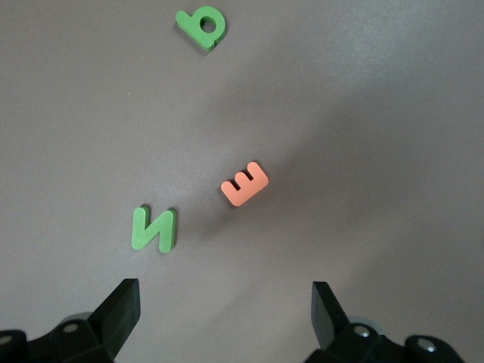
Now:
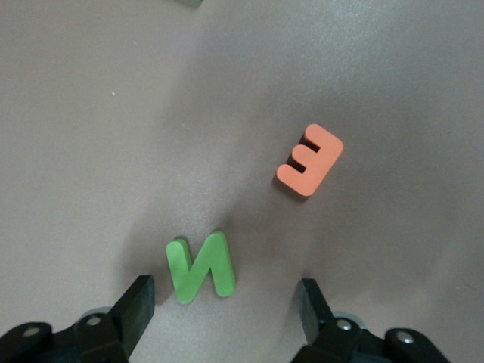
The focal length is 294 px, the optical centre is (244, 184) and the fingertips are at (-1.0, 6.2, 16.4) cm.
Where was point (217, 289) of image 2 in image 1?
[159, 246]
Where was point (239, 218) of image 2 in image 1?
[188, 206]
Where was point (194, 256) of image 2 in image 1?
[151, 221]
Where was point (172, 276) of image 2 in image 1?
[132, 229]
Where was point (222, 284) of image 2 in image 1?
[164, 244]
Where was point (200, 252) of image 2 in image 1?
[156, 219]
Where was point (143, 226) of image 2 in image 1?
[122, 190]
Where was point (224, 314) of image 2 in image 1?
[161, 264]
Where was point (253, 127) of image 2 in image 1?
[216, 149]
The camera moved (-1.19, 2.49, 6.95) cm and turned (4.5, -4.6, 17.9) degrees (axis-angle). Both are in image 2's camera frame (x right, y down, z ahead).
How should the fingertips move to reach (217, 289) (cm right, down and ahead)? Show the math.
Match in image 1: (159, 246)
Lens distortion: small
With the camera's turn undone = (159, 246) rotated by (-4.5, 4.6, -17.9) degrees = (209, 289)
Shift in x = 209 - 217 = -8 px, too small to triangulate
Depth ≈ 14.5 cm
Right of the camera = (x - centre x) · depth / focal length = (217 - 244) · 14.5 / 294 = -1.3 cm
Down from the camera = (y - centre y) · depth / focal length = (289 - 184) · 14.5 / 294 = 5.2 cm
Offset = (right, down, depth) - fingertips = (-1.3, 5.2, 14.5) - (-1.0, 6.2, 16.4) = (-0.3, -1.0, -1.9) cm
Between the fingers? maybe
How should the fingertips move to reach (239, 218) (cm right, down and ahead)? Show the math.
Match in image 1: (188, 206)
Lens distortion: small
With the camera's turn undone = (188, 206) rotated by (-4.5, 4.6, -17.9) degrees = (224, 241)
Shift in y = 241 - 218 = 23 px
Pixels from centre = 241 - 184 = 57 px
Depth = (focal length · move down - pixels from centre · move ahead) / shift = (294 · 2.49 - 57 · 6.95) / 23 = (732.06 - 396.15) / 23 = 335.91 / 23 = 14.6 cm
Right of the camera = (x - centre x) · depth / focal length = (239 - 244) · 14.6 / 294 = -0.2 cm
Down from the camera = (y - centre y) · depth / focal length = (218 - 184) · 14.6 / 294 = 1.7 cm
Offset = (right, down, depth) - fingertips = (-0.2, 1.7, 14.6) - (-1.0, 6.2, 16.4) = (0.8, -4.5, -1.8) cm
Between the fingers? no
